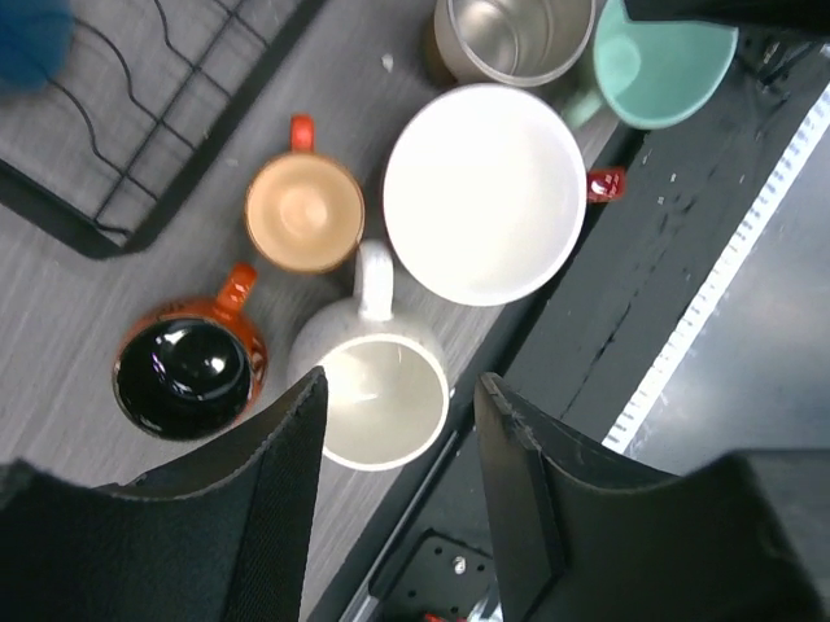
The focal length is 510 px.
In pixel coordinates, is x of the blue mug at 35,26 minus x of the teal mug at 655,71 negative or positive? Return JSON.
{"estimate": "negative"}
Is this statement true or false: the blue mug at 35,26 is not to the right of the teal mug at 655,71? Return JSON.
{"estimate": "true"}
